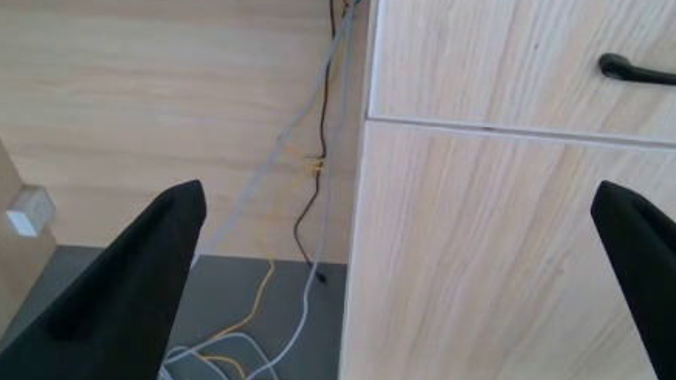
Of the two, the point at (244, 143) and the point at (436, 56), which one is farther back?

the point at (244, 143)

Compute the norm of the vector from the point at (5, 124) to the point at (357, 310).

87.7 centimetres

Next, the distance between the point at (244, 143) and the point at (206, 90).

12.6 centimetres

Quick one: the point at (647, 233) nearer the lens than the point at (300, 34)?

yes

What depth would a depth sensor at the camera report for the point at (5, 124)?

107.6 centimetres

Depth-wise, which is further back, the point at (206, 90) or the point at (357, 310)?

the point at (206, 90)

